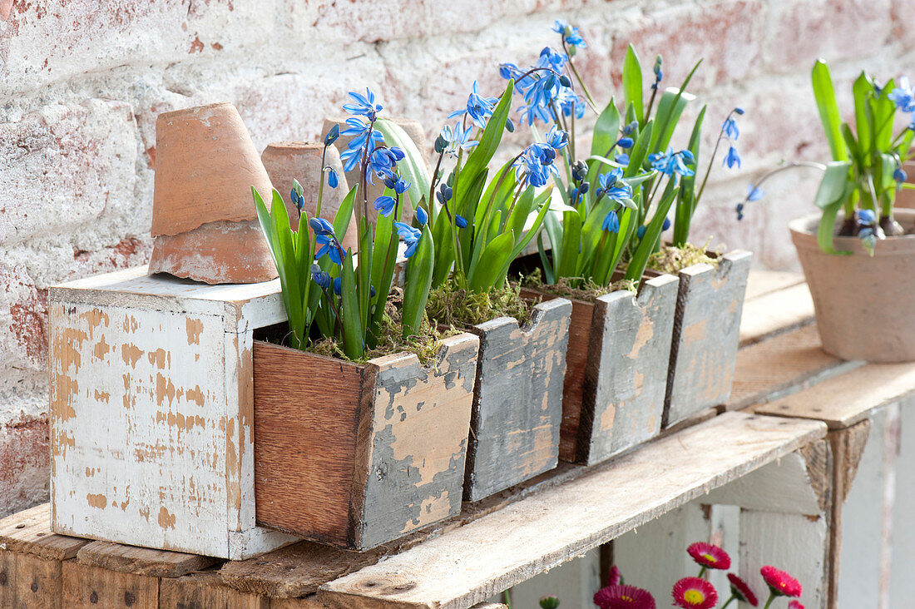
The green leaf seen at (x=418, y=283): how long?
6.5 cm.

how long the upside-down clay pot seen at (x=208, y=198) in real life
10.2 cm.

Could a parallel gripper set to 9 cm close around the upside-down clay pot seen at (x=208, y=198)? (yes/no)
Yes.

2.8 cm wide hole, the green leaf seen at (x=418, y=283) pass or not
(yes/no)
Yes.

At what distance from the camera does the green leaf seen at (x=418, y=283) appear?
94.1 cm.

